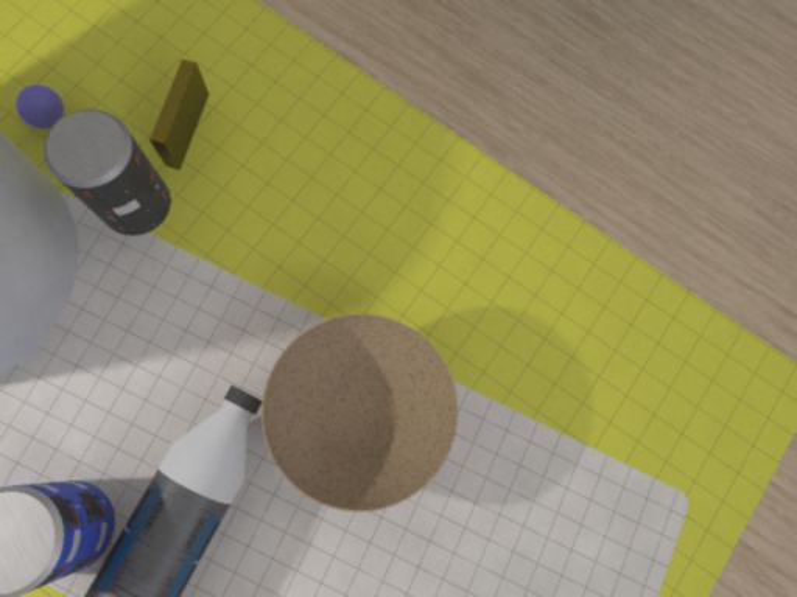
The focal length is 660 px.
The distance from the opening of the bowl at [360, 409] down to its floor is 6.3 cm.
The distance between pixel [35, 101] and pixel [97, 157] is 15.6 cm.
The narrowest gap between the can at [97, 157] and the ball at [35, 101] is 7.2 cm.
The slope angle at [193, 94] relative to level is 89°.
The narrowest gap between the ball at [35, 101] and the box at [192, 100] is 10.3 cm.
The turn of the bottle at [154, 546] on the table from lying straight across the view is 63°.
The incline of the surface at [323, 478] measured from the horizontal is 55°.
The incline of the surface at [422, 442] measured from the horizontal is 53°.
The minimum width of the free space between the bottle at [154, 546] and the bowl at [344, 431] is 1.6 cm.
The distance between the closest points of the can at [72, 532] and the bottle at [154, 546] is 1.1 cm.
